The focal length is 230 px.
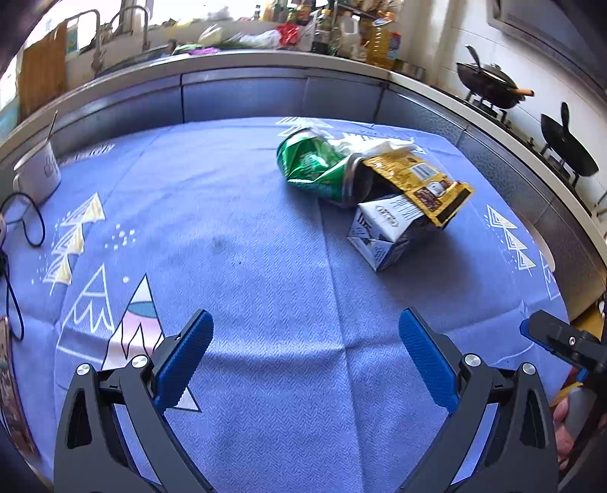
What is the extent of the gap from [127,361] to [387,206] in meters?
0.24

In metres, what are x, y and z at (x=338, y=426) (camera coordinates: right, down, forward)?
(0.022, 0.117, 0.121)

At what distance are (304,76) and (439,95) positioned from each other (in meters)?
0.46

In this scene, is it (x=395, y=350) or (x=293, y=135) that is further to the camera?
(x=293, y=135)

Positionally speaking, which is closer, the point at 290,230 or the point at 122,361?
the point at 122,361

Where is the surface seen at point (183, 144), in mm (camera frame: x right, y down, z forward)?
(-192, -164, 303)

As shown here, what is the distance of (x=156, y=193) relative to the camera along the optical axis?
0.22 meters

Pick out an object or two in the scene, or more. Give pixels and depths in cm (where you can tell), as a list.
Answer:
- crushed green can (314, 170): 22.6 cm
- white mug (37, 170)
- small milk carton (387, 235): 16.8 cm
- gold snack wrapper (421, 186): 19.9 cm
- crumpled white tissue (383, 144): 21.5 cm

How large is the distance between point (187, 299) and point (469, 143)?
0.85 m

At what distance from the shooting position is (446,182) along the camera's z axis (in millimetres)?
207

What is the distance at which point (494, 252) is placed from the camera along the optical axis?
0.24 metres

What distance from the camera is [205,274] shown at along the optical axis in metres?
0.17

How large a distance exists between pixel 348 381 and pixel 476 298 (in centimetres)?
16.7

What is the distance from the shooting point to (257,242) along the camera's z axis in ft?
0.66

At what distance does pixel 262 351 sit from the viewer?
0.481ft

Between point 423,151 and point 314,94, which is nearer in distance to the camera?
point 423,151

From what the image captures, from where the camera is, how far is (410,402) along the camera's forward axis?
0.440 feet

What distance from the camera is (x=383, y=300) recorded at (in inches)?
7.26
